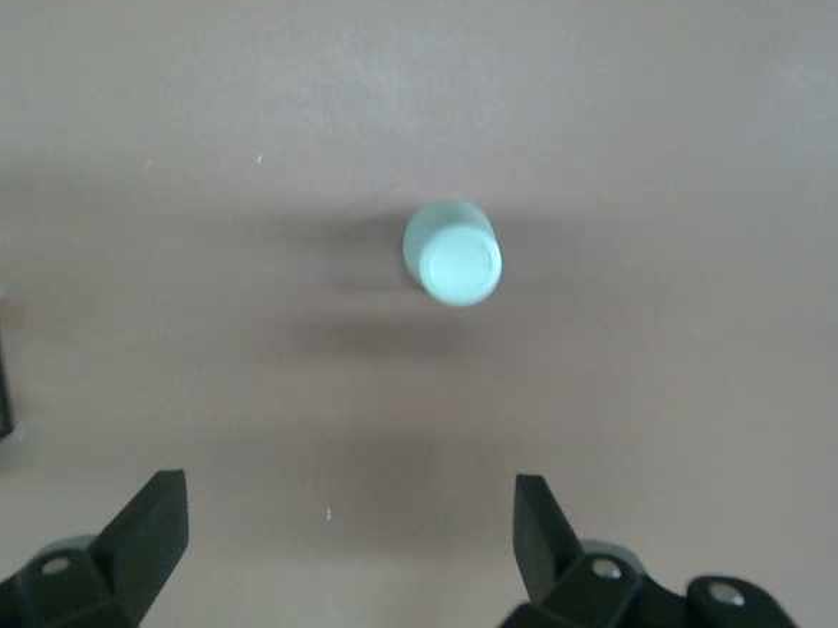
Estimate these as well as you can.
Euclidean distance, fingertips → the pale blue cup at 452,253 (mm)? approximately 233 mm
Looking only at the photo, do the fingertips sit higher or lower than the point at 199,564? higher
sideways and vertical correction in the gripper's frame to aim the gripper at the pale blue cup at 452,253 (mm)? right 52 mm and up 56 mm
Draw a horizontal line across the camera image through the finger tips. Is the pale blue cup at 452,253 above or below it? above
